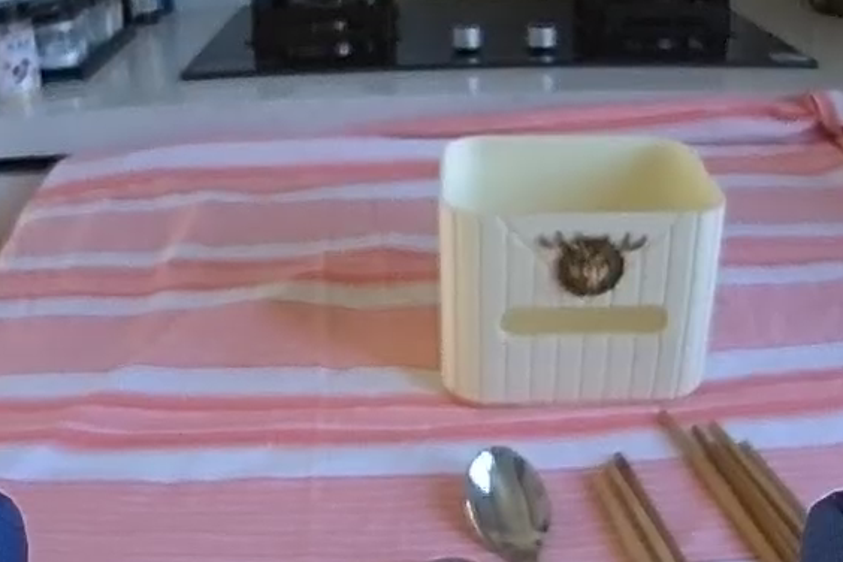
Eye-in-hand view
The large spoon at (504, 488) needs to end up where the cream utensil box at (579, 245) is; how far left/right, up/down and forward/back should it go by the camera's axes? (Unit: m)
Right: 0.044 meters, up: 0.119 meters, forward: 0.048 meters
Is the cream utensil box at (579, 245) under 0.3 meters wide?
Yep
